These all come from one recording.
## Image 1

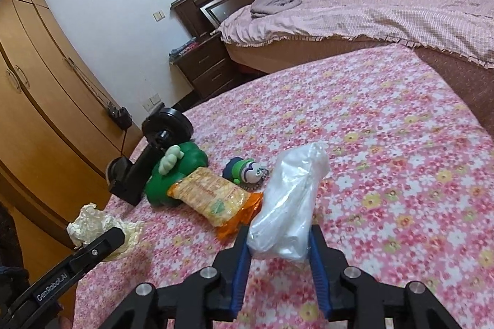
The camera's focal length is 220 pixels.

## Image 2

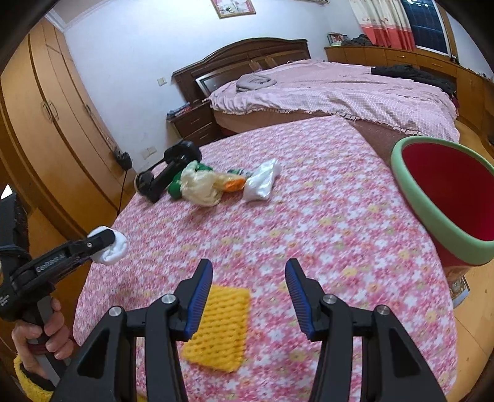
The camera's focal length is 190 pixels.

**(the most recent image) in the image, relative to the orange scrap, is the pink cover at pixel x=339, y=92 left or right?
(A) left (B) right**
(B)

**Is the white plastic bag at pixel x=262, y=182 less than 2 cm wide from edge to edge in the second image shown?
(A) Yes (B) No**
(B)

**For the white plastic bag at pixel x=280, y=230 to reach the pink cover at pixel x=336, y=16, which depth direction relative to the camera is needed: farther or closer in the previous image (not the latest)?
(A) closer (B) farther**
(B)

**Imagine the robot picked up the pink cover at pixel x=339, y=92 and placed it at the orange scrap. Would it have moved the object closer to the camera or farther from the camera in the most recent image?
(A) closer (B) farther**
(A)

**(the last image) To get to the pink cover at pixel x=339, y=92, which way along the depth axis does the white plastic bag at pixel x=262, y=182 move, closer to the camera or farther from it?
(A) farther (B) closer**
(A)

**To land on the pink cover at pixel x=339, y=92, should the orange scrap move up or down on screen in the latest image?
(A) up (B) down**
(A)

